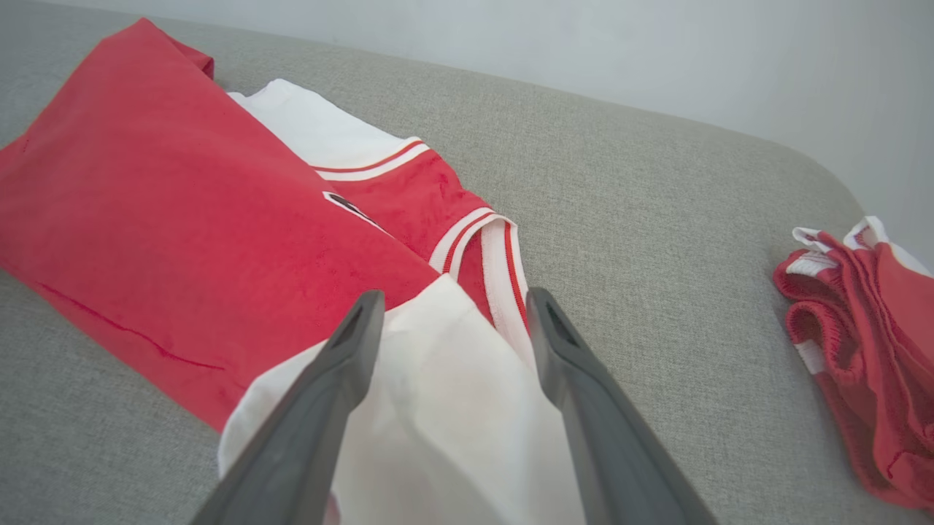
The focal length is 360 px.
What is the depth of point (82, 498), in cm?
13.1
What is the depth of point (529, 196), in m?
0.229
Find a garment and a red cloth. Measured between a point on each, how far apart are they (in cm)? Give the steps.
Garment: at (179, 234), depth ≈ 14.0 cm
Red cloth: at (861, 310), depth ≈ 17.0 cm
Offset across the image ≈ 31.6 cm
Depth offset = 17.0 - 14.0 = 3.0 cm
Total distance = √(offset across the image² + depth offset²) = √(31.6² + 3.0²) = 31.7 cm
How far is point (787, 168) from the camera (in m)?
0.314
